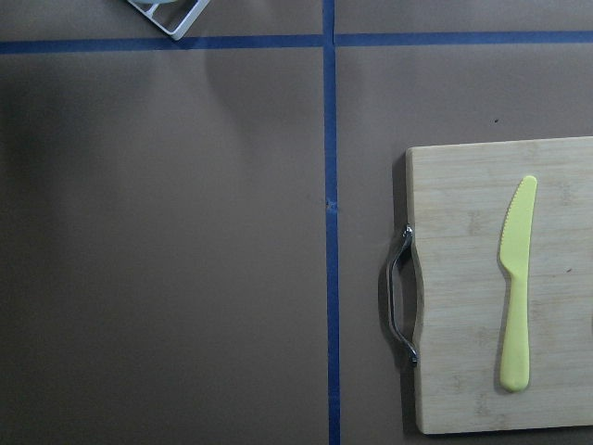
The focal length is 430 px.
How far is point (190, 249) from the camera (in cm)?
35.0
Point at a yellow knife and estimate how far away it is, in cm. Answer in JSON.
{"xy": [517, 282], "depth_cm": 33.9}
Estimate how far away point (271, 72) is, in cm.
34.5
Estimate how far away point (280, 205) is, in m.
0.35
